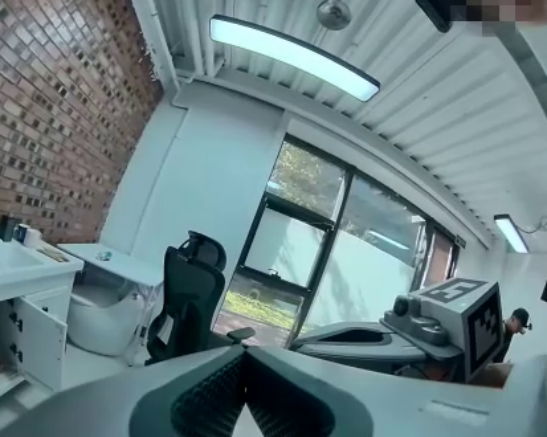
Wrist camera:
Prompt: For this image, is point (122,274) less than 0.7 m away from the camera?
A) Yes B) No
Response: B

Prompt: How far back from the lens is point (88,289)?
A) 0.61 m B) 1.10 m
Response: B

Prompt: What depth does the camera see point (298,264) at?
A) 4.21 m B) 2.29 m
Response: B

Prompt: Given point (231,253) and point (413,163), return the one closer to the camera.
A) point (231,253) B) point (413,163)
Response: A

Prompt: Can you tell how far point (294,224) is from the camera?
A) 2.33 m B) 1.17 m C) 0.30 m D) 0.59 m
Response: A

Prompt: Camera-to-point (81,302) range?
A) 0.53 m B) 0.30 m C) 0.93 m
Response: C

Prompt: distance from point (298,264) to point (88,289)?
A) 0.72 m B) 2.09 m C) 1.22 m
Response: B

